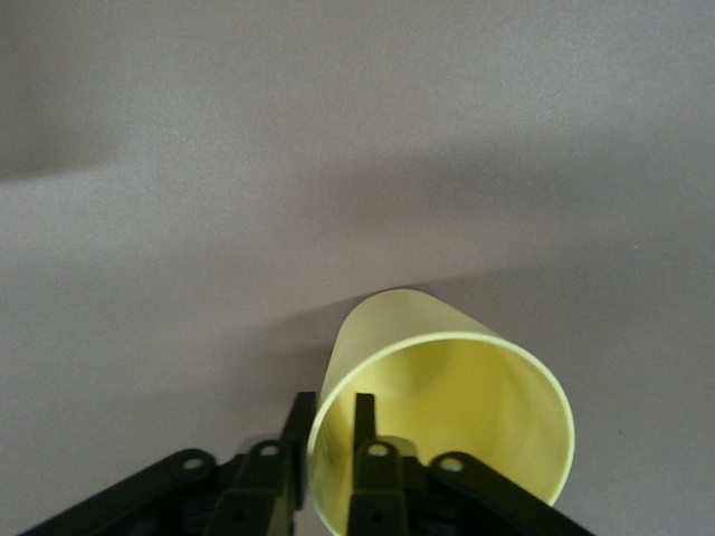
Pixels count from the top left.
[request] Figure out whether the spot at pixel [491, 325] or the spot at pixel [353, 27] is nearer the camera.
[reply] The spot at pixel [353, 27] sits closer.
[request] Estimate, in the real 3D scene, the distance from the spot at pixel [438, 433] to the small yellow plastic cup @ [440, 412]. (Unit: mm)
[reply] It's about 12 millimetres.
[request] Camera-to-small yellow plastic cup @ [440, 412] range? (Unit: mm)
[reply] Close to 188 millimetres.
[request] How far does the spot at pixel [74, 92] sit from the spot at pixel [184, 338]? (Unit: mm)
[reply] Roughly 110 millimetres in a straight line.
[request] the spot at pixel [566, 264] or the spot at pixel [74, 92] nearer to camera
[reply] The spot at pixel [74, 92] is in front.
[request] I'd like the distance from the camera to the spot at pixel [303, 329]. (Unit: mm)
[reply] About 198 millimetres from the camera.
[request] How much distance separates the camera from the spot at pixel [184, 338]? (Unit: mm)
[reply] Approximately 195 millimetres.
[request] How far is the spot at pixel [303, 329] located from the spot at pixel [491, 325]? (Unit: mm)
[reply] It's about 88 millimetres.
